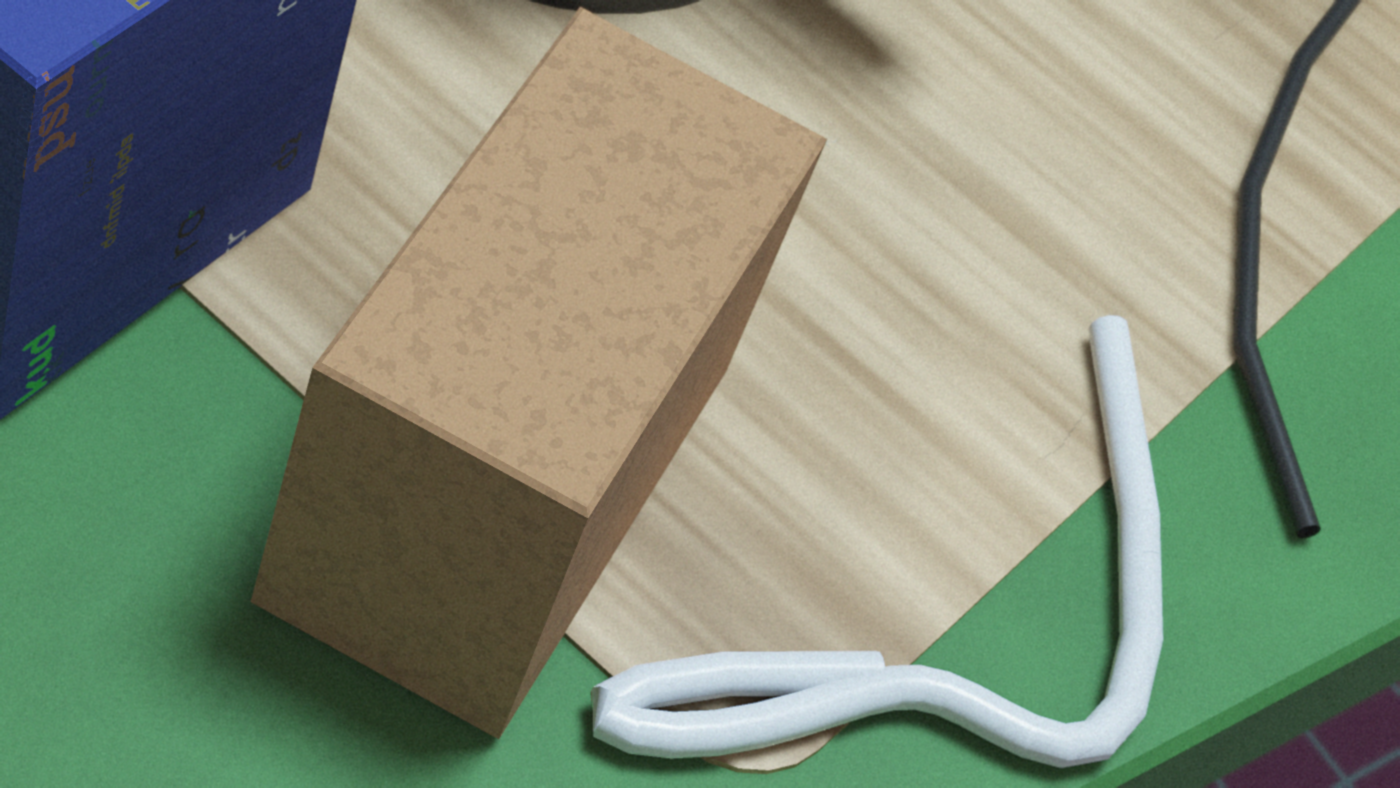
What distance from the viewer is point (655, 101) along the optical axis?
43.5 centimetres

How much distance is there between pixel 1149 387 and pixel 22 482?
177mm

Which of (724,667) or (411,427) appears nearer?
(411,427)

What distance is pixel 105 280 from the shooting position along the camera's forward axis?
0.44 metres

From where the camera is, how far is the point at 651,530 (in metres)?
0.46

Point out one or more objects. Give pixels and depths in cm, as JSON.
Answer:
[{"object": "box", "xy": [529, 369], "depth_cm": 40.2}]

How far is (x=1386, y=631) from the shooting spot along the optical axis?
19.27 inches

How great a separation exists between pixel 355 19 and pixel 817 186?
7.9 cm

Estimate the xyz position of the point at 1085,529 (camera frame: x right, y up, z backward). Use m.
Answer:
(0.059, -0.021, -0.485)

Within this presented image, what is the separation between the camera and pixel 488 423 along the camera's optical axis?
15.59 inches

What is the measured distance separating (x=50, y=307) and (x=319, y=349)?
47 mm

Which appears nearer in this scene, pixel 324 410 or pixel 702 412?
pixel 324 410

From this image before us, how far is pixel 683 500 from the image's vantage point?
468mm

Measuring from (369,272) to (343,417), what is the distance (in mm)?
81

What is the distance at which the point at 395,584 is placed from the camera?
0.42 metres

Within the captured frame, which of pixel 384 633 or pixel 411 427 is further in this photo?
pixel 384 633

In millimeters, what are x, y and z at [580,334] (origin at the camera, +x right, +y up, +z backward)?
(-15, 8, -408)

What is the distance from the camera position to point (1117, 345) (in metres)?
0.50
